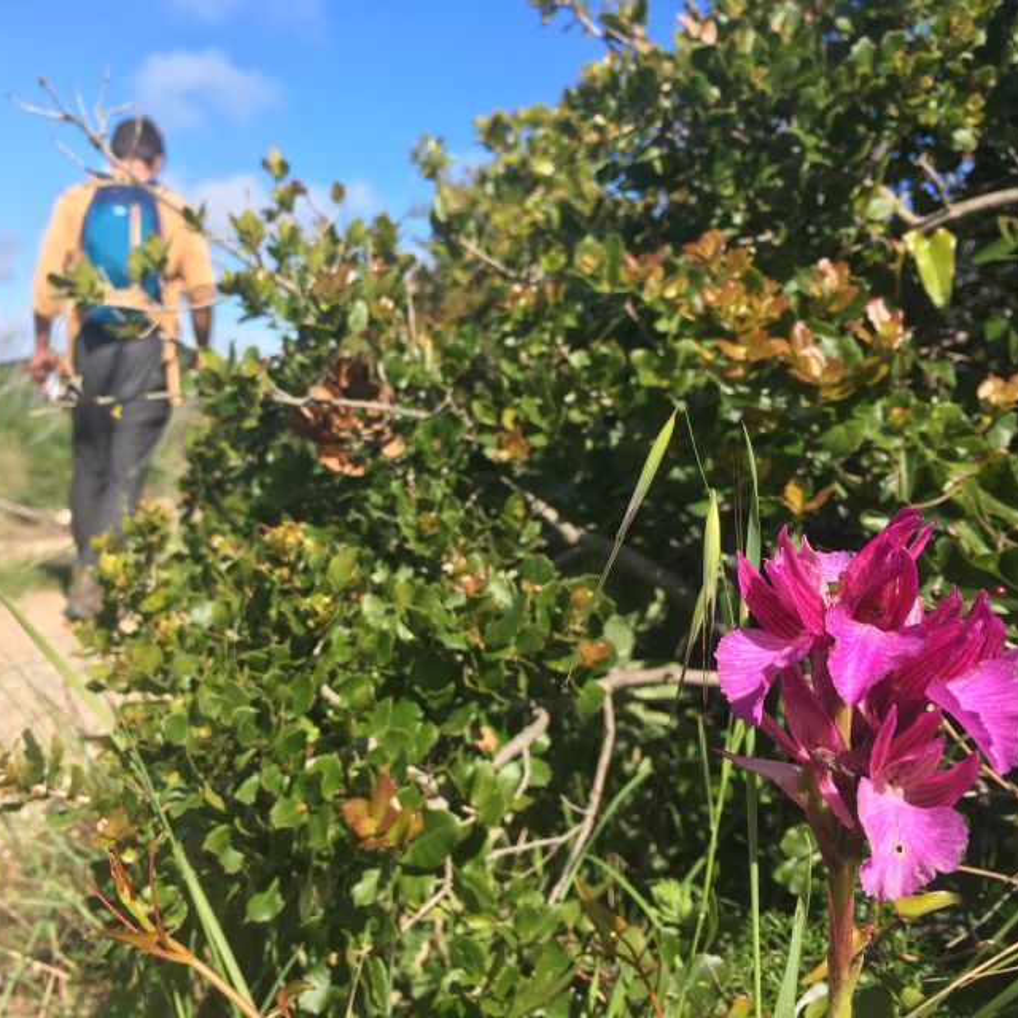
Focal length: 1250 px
What's the minimum gripper opening that fits around the blue backpack? In m, please. Answer in JSON. Answer: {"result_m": 0.27}
What is the true length of the blue backpack, not its size in pixels? In m, please. Answer in JSON. Answer: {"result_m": 0.49}
Checking: how far is the blue backpack at (116, 247) from the gray pants at (113, 431)? In m, please. Answer in JSON. Answer: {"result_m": 0.63}
What's the distance from my viewpoint to the gray pants? In m, please. Answer in JSON. Answer: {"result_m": 4.35}
